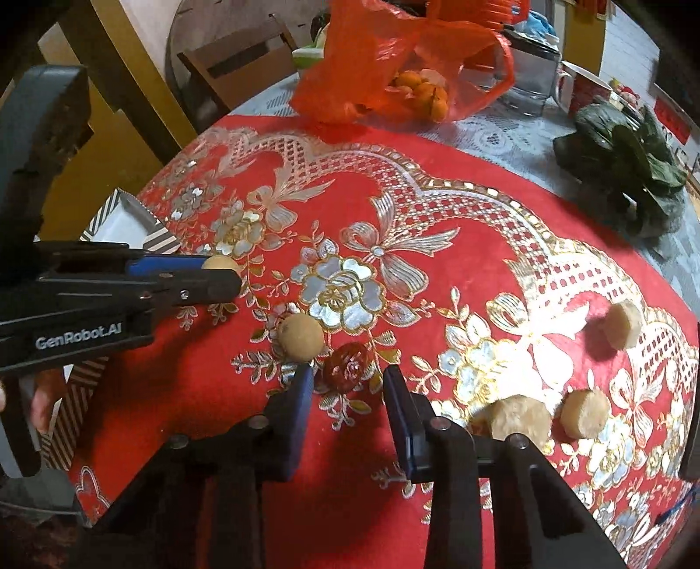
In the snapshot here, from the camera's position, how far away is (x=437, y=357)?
134 mm

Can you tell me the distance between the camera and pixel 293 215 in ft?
0.639

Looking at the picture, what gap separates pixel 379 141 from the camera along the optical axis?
0.217 metres

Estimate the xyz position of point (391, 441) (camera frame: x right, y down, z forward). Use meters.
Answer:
(0.023, 0.070, 0.121)

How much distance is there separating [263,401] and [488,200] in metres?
0.204

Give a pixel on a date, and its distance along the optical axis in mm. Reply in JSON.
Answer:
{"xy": [349, 363], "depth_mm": 125}

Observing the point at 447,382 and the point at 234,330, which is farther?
the point at 234,330

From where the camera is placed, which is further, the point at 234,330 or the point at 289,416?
the point at 234,330

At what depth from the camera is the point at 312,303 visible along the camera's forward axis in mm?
161

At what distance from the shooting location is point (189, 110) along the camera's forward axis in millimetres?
568

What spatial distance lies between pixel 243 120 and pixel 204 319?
1.027 feet

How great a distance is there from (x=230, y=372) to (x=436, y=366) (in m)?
0.121

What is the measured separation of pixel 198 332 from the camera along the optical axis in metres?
0.169

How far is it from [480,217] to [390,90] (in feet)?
0.530

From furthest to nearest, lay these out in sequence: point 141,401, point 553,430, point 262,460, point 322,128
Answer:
point 322,128
point 141,401
point 553,430
point 262,460

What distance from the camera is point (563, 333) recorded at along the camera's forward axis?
121mm

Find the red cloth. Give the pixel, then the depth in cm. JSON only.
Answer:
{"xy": [438, 184], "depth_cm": 18.3}

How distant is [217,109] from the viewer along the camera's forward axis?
630 millimetres

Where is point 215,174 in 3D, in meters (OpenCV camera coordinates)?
(-0.146, -0.143, 0.251)
